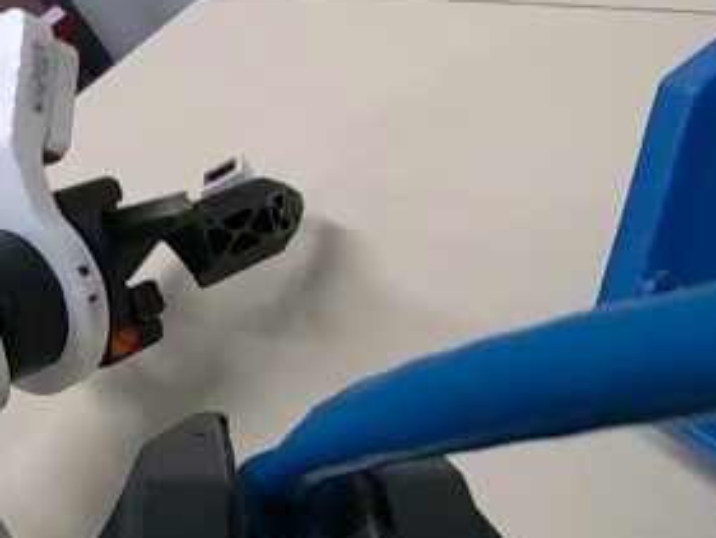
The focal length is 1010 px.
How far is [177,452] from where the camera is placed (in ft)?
0.270

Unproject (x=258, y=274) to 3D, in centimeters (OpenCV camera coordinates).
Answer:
(-3.8, 0.2, 38.0)

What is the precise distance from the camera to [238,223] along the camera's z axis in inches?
14.16

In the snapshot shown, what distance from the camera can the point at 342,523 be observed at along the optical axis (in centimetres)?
7.9

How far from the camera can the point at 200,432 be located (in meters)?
0.087

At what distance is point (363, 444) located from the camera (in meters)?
0.070

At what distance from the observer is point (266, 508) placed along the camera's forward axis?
8.3 centimetres

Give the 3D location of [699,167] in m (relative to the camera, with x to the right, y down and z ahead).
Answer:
(0.062, -0.018, 0.204)

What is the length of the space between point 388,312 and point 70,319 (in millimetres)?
102

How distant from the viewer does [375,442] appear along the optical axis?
0.069 metres

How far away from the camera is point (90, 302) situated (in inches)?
12.42

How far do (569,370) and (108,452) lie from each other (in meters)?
0.297

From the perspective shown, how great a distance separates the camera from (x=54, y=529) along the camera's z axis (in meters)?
0.318

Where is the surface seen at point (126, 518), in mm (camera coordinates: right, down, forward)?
(-17, 19, 73)

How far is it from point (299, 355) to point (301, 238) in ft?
0.227

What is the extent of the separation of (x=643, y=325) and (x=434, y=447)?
0.015 metres

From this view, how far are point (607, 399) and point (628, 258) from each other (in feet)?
0.510
